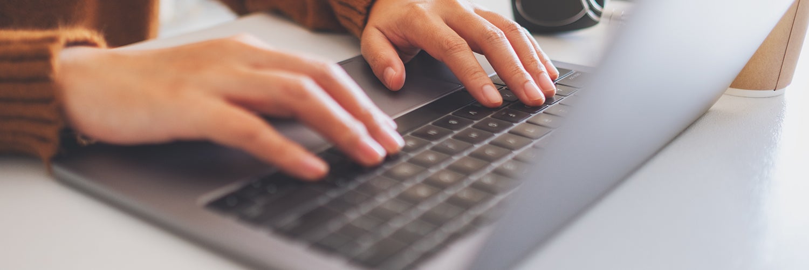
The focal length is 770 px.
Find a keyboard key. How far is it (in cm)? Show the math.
Position in the image: (378, 252)
Edge pixels: (356, 262), (401, 242)
Size in the image = √((401 − 356)² + (262 − 242)²) = 49 px
Physical size ≈ 1.9 cm
Depth = focal length × physical size / size in the image = 770 × 1.9 / 49 = 29.9 cm
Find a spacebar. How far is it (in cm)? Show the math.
Position in the image: (433, 111)
Edge pixels: (396, 128), (470, 95)
Size in the image = √((470 − 396)² + (128 − 95)²) = 81 px
Physical size ≈ 4.8 cm
Depth = focal length × physical size / size in the image = 770 × 4.8 / 81 = 45.6 cm
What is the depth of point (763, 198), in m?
0.395
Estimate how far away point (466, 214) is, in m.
0.326
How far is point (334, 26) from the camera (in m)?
0.679
